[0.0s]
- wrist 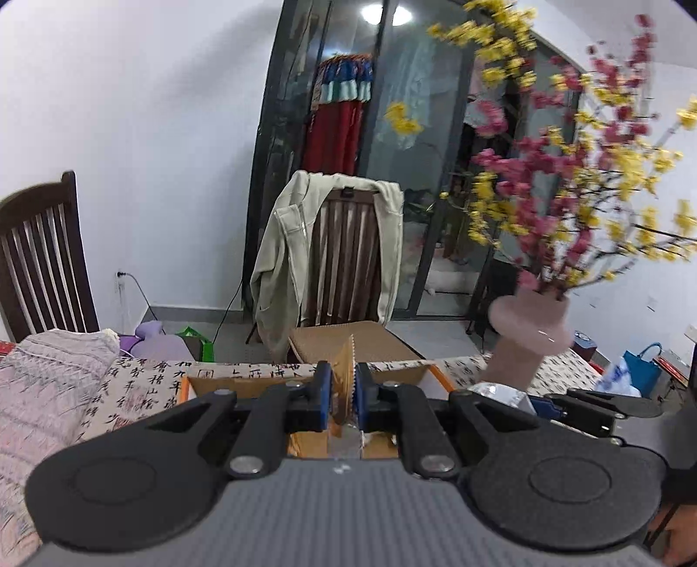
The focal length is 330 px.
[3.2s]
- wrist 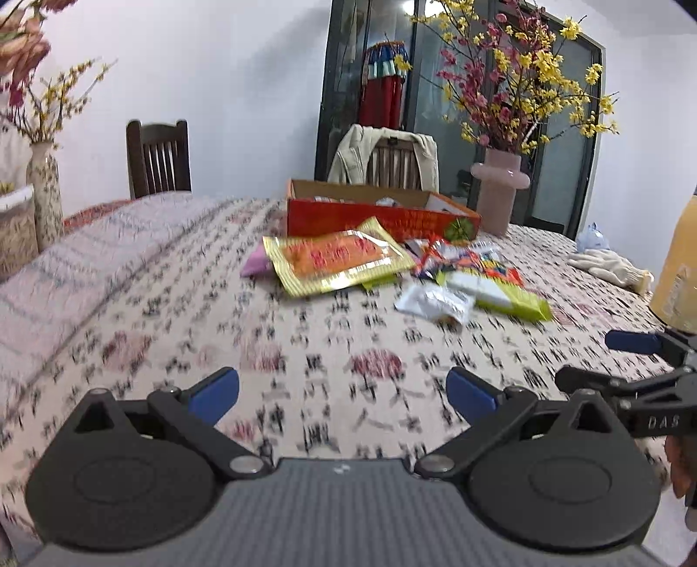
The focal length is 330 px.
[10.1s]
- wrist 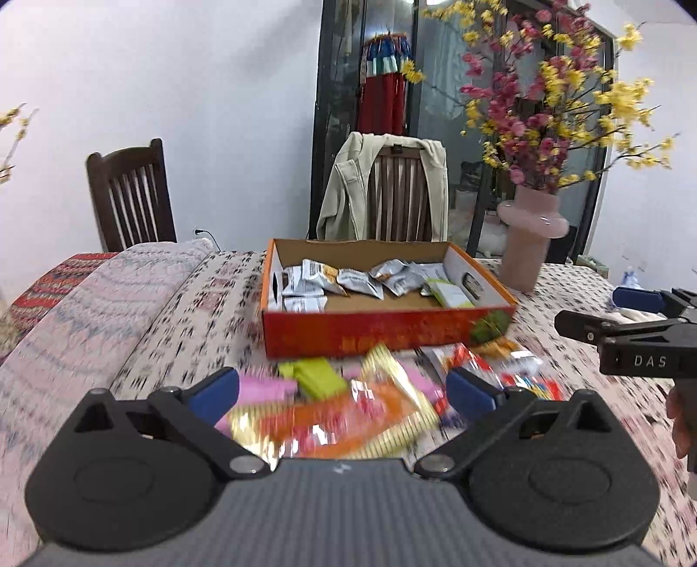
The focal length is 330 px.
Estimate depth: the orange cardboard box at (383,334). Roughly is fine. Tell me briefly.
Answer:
Depth: 0.4 m.
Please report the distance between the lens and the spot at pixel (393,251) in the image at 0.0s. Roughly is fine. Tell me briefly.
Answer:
Somewhere near 1.2 m.
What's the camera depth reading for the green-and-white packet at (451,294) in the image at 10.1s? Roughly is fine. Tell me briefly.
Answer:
I'd estimate 0.5 m.
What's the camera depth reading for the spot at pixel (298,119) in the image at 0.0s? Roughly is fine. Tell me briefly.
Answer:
1.5 m.
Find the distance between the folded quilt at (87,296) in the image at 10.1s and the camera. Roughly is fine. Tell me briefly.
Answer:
I'd estimate 0.4 m.
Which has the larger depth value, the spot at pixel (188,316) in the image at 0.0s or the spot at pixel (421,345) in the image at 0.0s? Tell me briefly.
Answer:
The spot at pixel (421,345) in the image at 0.0s lies farther out.
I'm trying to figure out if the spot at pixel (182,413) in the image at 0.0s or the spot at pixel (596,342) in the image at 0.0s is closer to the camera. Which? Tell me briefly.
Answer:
Going with the spot at pixel (182,413) in the image at 0.0s.
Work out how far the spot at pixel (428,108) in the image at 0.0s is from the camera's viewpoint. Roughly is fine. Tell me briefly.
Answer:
The camera is 1.7 m from the spot at pixel (428,108) in the image at 0.0s.
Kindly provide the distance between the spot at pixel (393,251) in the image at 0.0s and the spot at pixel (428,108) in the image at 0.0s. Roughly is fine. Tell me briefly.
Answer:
Around 1.2 m.
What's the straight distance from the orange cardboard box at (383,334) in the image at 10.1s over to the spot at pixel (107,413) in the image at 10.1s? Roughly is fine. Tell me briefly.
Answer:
Estimated: 0.3 m.
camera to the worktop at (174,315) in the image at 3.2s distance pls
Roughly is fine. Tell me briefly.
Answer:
Maybe 0.3 m.
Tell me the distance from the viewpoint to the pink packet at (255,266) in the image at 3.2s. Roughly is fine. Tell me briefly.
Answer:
Depth: 0.4 m.
